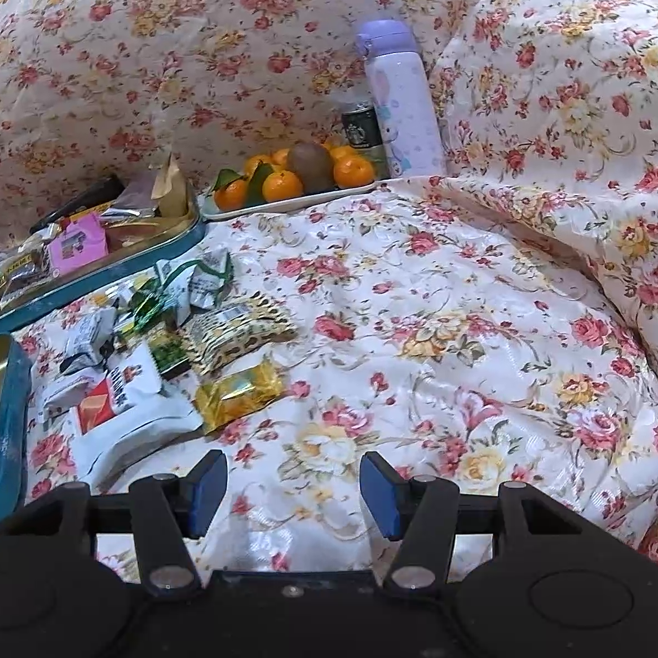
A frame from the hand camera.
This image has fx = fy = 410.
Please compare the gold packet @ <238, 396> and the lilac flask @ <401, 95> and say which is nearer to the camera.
the gold packet
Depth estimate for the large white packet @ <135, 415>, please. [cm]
22.2 cm
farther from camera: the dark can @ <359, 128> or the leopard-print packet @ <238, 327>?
the dark can
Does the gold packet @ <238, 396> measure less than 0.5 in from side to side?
nope
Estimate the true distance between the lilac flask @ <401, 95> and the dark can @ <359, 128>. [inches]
3.1 in
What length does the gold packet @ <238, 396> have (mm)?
51 mm
